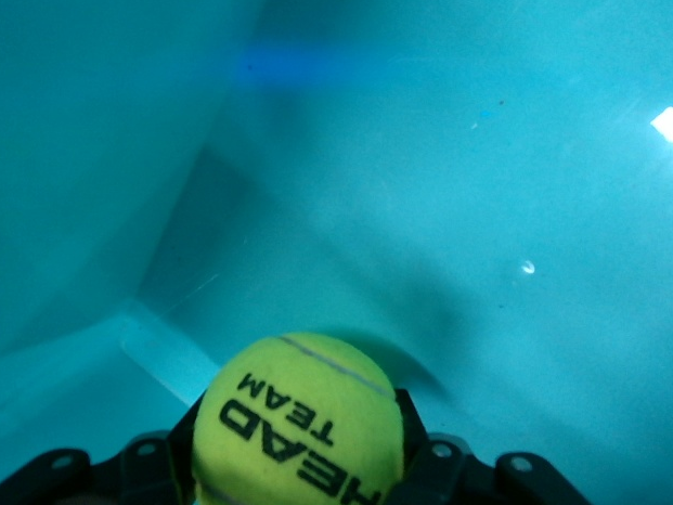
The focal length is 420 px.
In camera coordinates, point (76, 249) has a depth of 13.0 cm.
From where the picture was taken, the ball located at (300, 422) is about 11.0 cm away.
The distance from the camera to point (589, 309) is 13.1 cm.
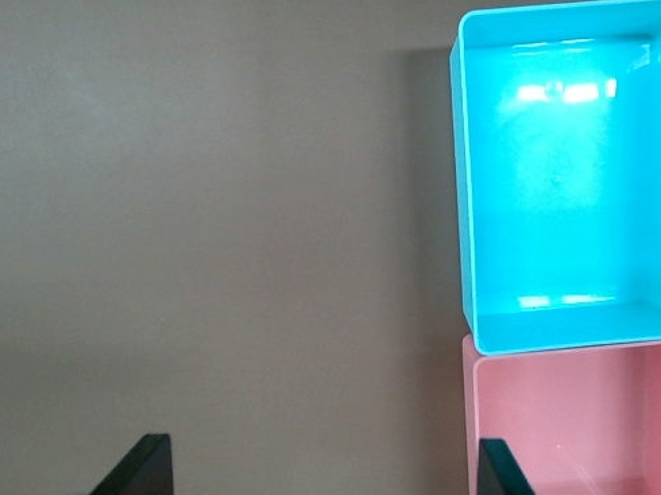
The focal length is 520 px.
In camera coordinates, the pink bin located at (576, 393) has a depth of 60.6 cm.
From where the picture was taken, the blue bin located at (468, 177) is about 47.9 cm away.
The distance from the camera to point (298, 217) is 59.0 cm.
